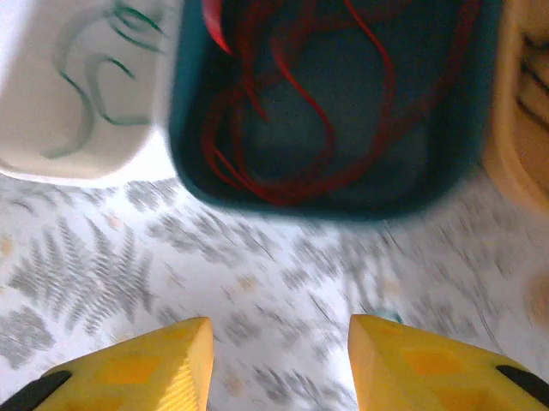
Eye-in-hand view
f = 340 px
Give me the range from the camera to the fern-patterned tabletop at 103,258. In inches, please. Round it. 11 inches
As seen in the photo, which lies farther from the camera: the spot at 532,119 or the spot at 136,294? The spot at 136,294
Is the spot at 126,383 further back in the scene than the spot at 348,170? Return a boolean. False
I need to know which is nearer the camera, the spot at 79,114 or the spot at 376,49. The spot at 376,49
